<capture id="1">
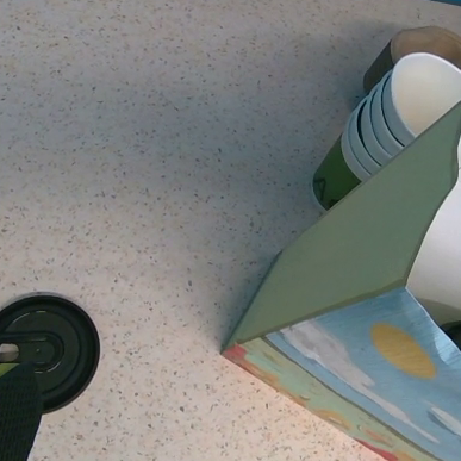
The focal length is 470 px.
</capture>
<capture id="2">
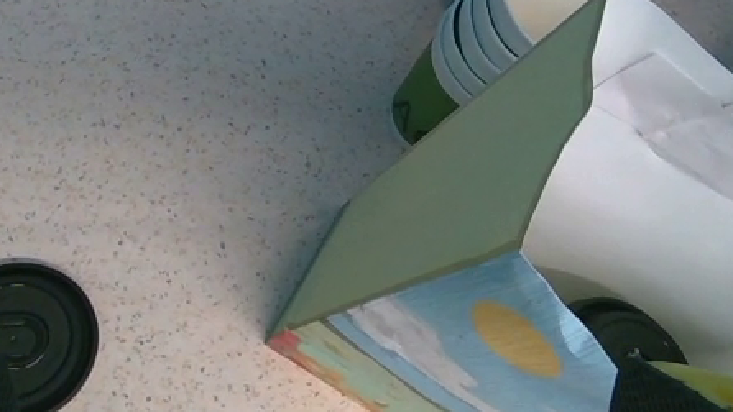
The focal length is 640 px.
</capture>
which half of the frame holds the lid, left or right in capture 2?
Left.
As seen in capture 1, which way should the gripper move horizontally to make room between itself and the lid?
Right.
